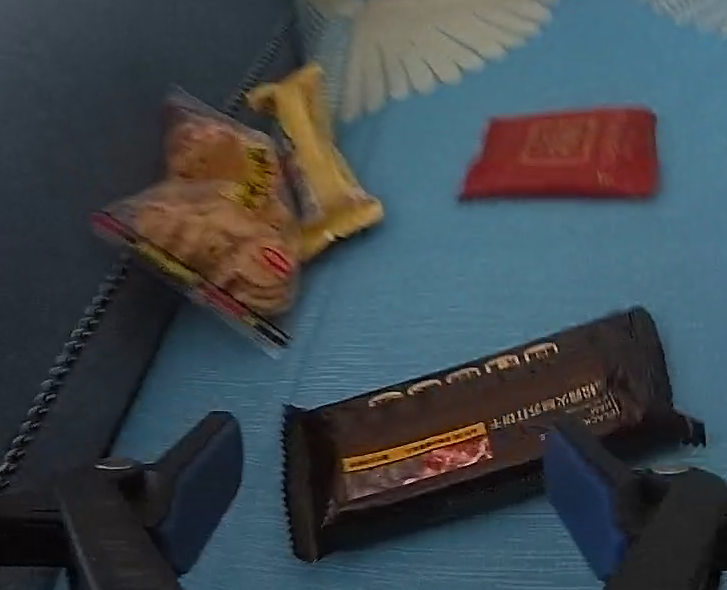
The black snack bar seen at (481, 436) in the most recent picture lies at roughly 8.0 inches from the camera.
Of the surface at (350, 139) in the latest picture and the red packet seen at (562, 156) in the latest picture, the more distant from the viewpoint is the surface at (350, 139) in the latest picture.
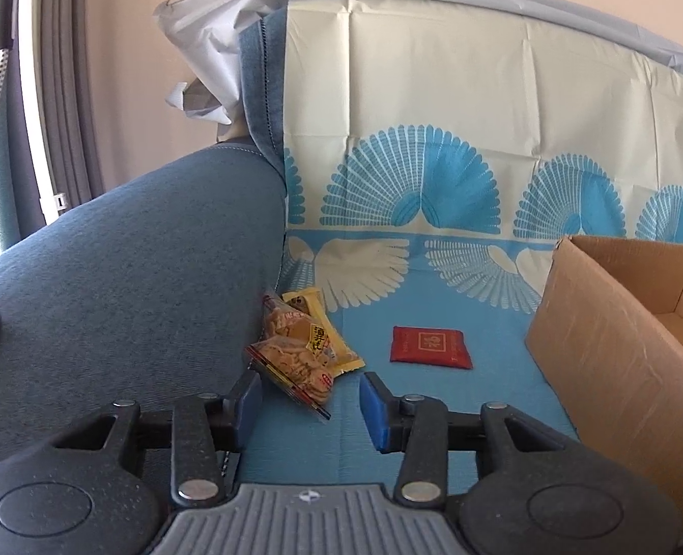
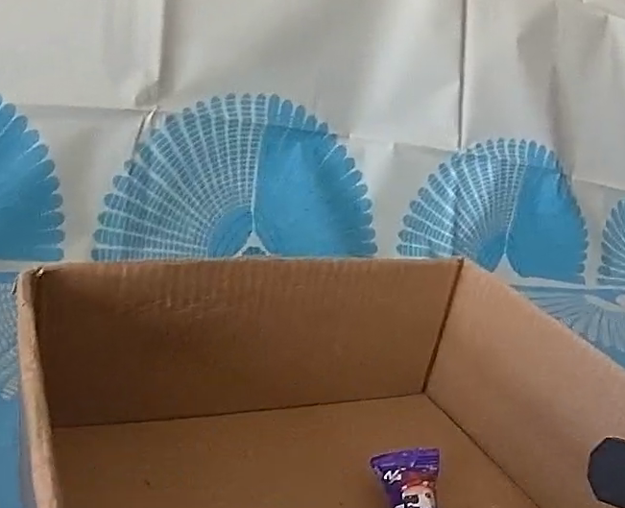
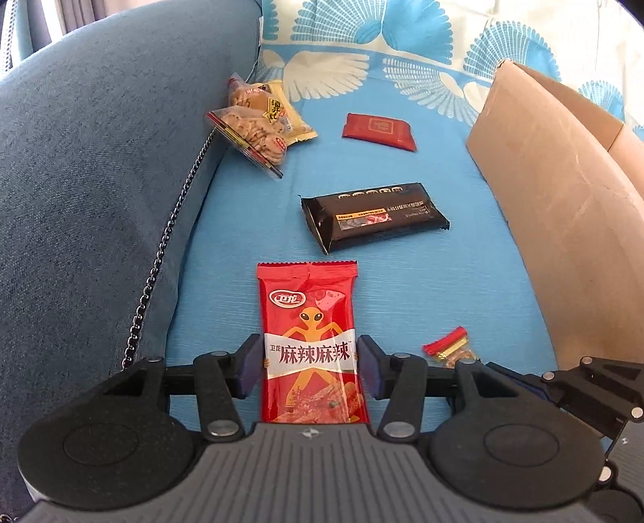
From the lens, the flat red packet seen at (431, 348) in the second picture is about 14.6 inches away.
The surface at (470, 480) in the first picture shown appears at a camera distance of 7.7 inches.
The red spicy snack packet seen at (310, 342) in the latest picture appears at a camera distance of 6.0 inches.
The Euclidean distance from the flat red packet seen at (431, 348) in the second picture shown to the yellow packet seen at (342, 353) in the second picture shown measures 3.7 inches.
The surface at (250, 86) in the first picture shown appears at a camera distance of 15.5 inches.
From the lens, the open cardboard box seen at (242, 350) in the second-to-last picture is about 16.4 inches away.
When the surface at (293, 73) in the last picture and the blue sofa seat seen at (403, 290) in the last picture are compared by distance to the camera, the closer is the blue sofa seat seen at (403, 290) in the last picture.
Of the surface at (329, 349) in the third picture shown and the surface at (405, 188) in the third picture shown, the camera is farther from the surface at (405, 188) in the third picture shown.
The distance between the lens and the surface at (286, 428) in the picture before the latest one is 16.9 inches.
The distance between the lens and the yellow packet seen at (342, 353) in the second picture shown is 13.5 inches.
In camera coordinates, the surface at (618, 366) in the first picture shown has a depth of 8.1 inches.
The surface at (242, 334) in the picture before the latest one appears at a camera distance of 16.2 inches.
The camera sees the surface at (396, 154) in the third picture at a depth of 28.1 inches.
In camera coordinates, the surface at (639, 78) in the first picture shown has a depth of 12.9 inches.
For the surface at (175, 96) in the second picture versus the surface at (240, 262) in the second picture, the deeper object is the surface at (175, 96) in the second picture.
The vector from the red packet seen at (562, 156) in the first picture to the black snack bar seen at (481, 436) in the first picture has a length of 5.6 inches.
